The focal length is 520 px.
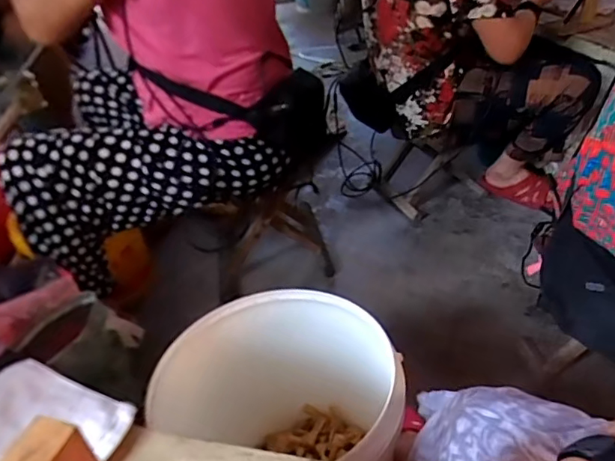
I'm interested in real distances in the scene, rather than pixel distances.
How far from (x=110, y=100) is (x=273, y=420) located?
785 mm

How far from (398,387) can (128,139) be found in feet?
2.173

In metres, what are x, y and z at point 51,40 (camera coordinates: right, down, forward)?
(-0.438, -0.329, 0.983)

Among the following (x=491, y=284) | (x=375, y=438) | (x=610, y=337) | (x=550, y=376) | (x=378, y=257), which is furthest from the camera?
(x=378, y=257)

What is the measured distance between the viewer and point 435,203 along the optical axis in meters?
1.413

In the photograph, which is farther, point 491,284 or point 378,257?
point 378,257

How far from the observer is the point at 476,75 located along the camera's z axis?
1.153 meters

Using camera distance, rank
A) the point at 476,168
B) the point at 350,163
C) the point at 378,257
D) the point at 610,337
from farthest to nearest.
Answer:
the point at 350,163, the point at 476,168, the point at 378,257, the point at 610,337

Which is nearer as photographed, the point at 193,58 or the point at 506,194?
the point at 193,58

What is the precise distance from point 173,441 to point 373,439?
0.205 metres

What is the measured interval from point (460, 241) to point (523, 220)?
0.181 meters

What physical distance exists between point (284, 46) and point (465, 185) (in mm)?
643

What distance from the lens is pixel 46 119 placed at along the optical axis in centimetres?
151.4

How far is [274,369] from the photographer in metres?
0.813

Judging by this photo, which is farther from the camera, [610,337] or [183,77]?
[183,77]

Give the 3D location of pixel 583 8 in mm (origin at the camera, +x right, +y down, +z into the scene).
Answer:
(708, -563, 1276)

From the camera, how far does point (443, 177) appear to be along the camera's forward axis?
4.728 ft

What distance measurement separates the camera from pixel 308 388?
2.735 feet

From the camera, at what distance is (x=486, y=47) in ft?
3.809

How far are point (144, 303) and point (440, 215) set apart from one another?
76.3 centimetres

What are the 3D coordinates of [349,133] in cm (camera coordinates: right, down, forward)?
(15.3, -32.4, 177.0)

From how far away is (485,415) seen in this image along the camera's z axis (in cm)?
43.2

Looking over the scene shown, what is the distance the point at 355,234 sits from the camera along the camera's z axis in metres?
1.375
